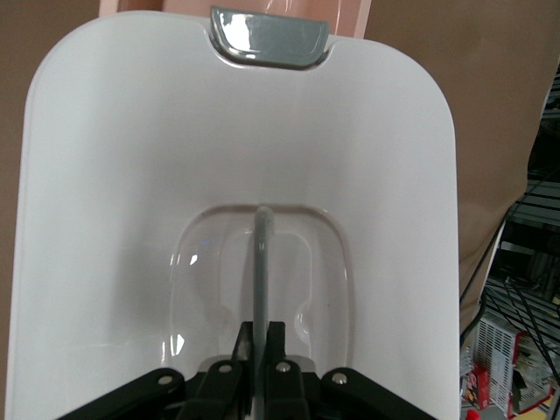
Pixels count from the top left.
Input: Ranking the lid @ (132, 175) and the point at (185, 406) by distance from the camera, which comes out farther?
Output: lid @ (132, 175)
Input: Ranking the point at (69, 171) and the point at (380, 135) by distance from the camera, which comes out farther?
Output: point at (380, 135)
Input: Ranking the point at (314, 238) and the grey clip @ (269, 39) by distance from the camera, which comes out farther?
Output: point at (314, 238)
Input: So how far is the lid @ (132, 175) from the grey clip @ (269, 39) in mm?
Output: 97
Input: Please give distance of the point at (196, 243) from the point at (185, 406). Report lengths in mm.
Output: 103
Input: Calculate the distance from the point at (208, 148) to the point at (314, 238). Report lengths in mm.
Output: 78
